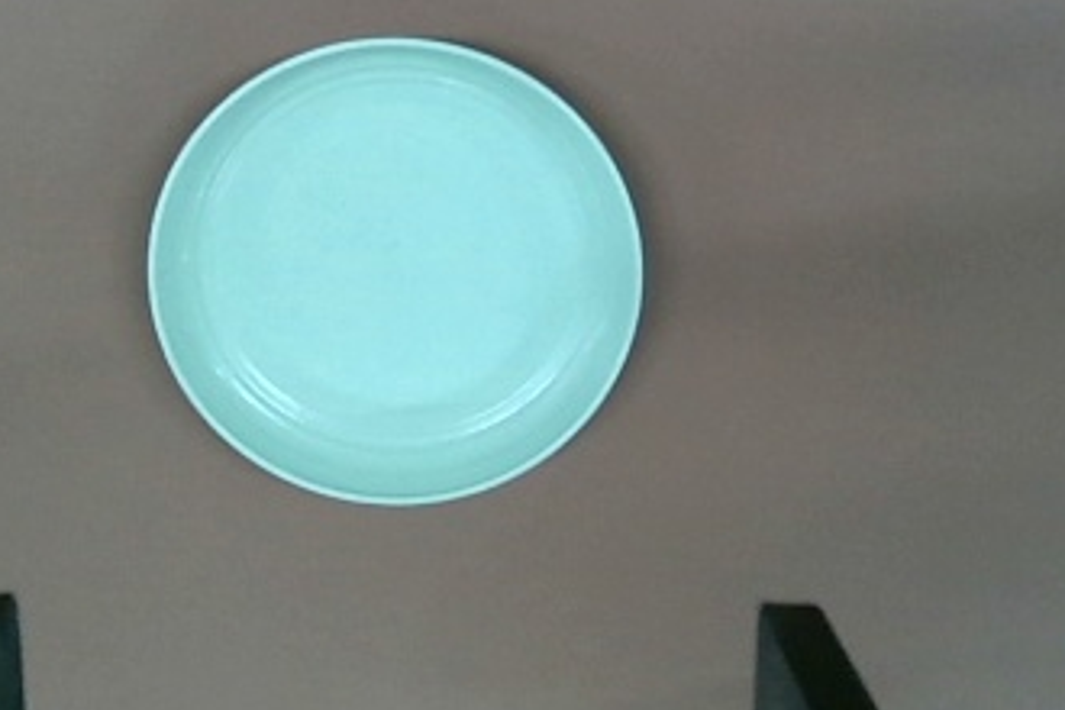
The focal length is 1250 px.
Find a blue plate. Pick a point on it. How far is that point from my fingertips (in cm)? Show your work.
Where the fingertips would meet: pixel (400, 630), depth ≈ 16.4 cm
Blue plate: pixel (392, 233), depth ≈ 52.1 cm
Ahead = object depth − fingertip depth = 52.1 − 16.4 = 35.7 cm
Right of the fingertips ≈ -2.7 cm
Down from the fingertips ≈ -3.6 cm
Distance = √(ahead² + right² + down²) = √(35.7² + (-2.7)² + (-3.6)²) = 36.0 cm
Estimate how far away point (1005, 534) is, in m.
0.56
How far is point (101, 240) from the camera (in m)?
0.52
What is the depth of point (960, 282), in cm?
53.3
